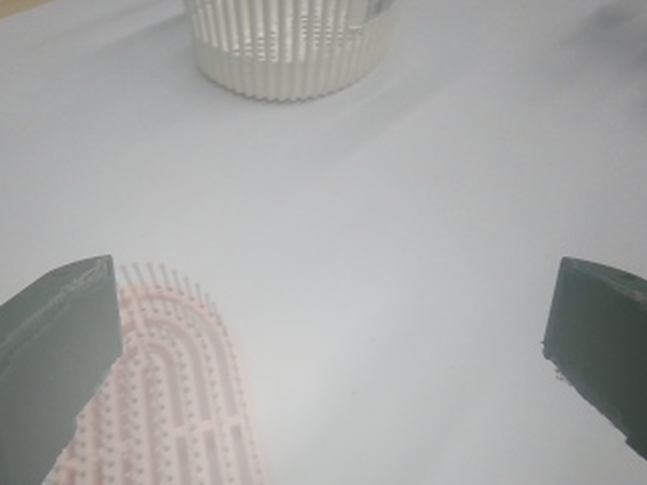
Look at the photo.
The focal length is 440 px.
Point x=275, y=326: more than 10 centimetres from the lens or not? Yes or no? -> Yes.
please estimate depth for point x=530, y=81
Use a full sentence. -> By my estimate, point x=530, y=81 is 32.5 centimetres from the camera.
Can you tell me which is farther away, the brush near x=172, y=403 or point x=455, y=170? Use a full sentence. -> Comparing how far the brush near x=172, y=403 and point x=455, y=170 are from the camera, the farther is point x=455, y=170.
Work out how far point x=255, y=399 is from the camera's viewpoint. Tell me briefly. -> Point x=255, y=399 sits 17.6 centimetres from the camera.
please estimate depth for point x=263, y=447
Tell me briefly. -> The z-distance from the camera to point x=263, y=447 is 16.5 centimetres.
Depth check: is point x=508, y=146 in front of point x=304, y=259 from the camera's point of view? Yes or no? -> No.
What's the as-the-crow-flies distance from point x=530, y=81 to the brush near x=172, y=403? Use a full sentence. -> The brush near x=172, y=403 lies at a distance from point x=530, y=81 of about 31.6 centimetres.
